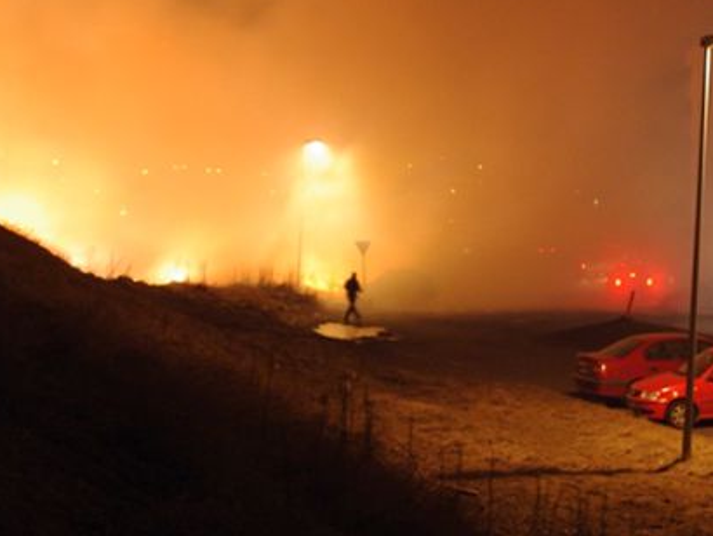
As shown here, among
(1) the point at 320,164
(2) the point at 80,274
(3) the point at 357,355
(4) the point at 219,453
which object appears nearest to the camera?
(4) the point at 219,453

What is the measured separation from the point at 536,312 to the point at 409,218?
24372mm

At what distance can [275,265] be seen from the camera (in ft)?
180

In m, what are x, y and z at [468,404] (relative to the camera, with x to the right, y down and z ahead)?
(1.88, 2.30, 18.20)

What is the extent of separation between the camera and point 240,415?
1046cm

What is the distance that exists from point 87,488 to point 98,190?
47830 millimetres

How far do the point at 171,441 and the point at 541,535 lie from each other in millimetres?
3865

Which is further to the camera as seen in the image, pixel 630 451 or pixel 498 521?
pixel 630 451

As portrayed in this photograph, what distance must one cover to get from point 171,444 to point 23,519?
218 centimetres

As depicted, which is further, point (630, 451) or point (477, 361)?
point (477, 361)

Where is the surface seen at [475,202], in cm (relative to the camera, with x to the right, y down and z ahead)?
(775, -428, 7035)

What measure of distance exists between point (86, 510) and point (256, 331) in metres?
16.6

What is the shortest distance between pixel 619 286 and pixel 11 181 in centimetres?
3019

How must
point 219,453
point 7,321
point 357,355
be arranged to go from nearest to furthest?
point 219,453 → point 7,321 → point 357,355

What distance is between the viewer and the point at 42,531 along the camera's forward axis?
5.68 meters

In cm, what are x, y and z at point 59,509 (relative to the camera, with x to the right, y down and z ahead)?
(-176, 143, 622)

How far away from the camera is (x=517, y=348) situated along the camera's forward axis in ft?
94.1

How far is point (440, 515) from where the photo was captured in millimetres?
8682

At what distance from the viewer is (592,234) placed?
6847 cm

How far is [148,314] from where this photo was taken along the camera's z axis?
17.9 m

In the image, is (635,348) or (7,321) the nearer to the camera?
(7,321)

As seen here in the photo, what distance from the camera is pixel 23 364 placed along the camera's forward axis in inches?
349

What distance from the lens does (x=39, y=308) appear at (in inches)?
473
